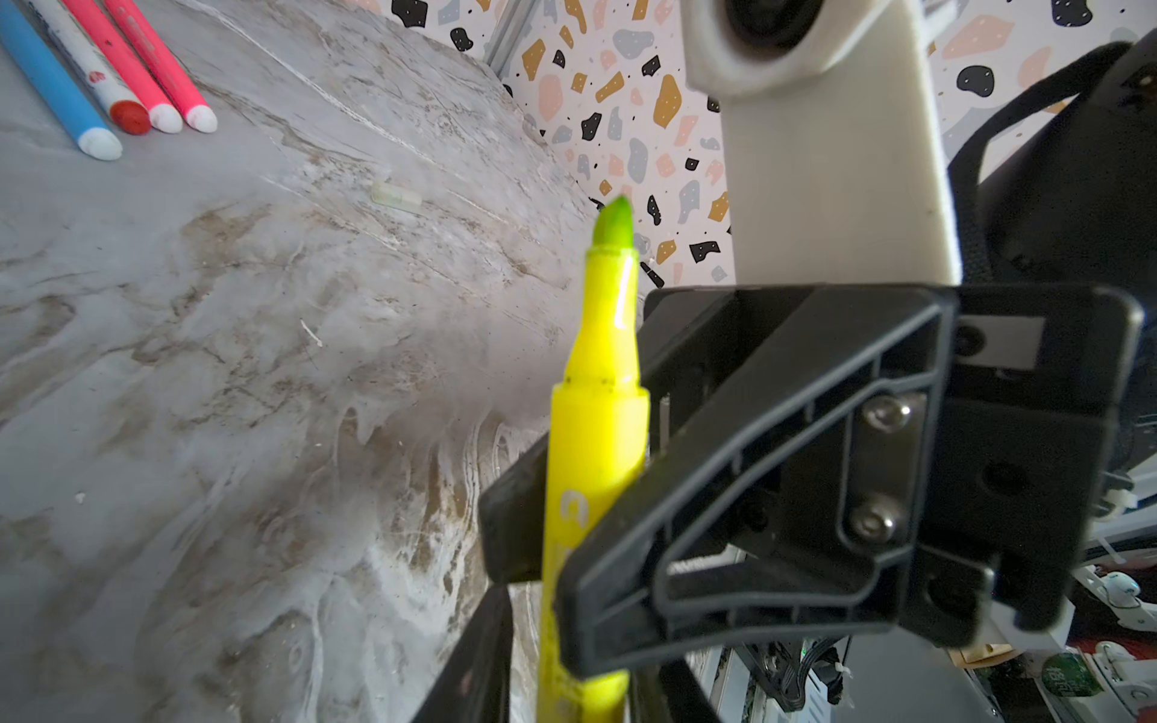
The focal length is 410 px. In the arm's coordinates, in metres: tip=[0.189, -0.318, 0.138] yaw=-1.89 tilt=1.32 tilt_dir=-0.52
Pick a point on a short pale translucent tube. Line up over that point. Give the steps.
Short pale translucent tube: pixel (397, 197)
Where the gripper would land: (568, 615)
Error right in the image ≈ -0.089 m
Error up in the image ≈ 0.303 m
Image right, in the arm's axes = (cos(yaw), sin(yaw)) = (cos(-1.89), sin(-1.89)) = (-0.314, -0.949)
Image up, in the arm's axes = (-sin(yaw), cos(yaw)) = (0.949, -0.314)
Move = error right × image right + error up × image up = -0.089 × (-0.314, -0.949) + 0.303 × (0.949, -0.314) = (0.315, -0.011) m
New position = tip + move = (0.189, -0.318) + (0.315, -0.011) = (0.504, -0.329) m
Distance to move = √(0.315² + (-0.011)²) = 0.315 m
Lined up before moving (within 0.02 m)? 0.315 ≥ 0.02, so no
